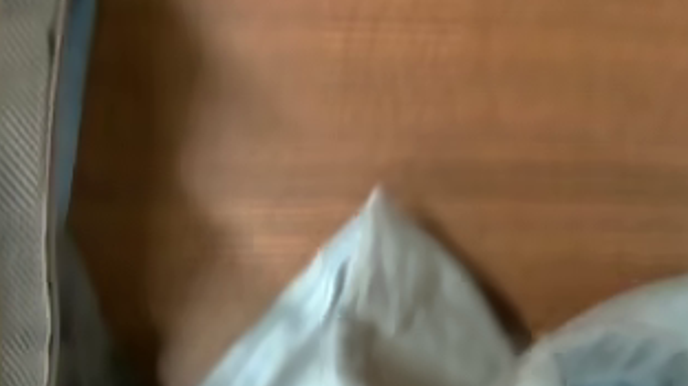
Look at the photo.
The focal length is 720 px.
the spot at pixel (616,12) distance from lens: 27.2 centimeters.
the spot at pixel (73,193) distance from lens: 27.9 centimeters.
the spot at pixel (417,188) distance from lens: 27.0 centimeters.
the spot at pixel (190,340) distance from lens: 26.9 centimeters.
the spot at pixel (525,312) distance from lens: 26.0 centimeters.
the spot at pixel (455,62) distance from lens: 27.5 centimeters.
